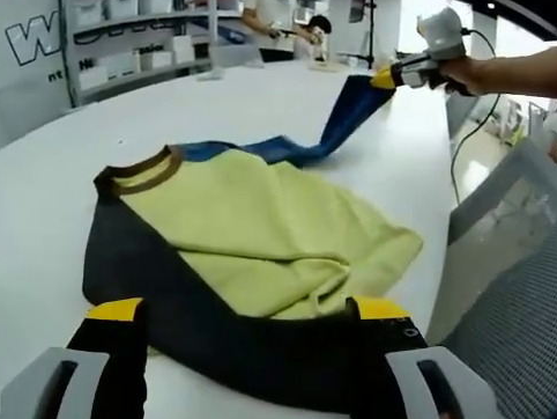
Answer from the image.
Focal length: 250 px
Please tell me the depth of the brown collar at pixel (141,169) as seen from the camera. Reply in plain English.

The brown collar at pixel (141,169) appears at a camera distance of 0.334 metres.

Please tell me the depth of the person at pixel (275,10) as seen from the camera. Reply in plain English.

The person at pixel (275,10) appears at a camera distance of 1.363 metres.

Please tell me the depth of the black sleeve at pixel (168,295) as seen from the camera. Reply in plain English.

The black sleeve at pixel (168,295) appears at a camera distance of 0.178 metres.

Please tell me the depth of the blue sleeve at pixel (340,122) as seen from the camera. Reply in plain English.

The blue sleeve at pixel (340,122) appears at a camera distance of 0.386 metres.

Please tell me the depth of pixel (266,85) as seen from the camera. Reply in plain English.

Pixel (266,85) appears at a camera distance of 0.862 metres.

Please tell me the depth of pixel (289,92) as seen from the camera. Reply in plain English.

Pixel (289,92) appears at a camera distance of 0.769 metres.

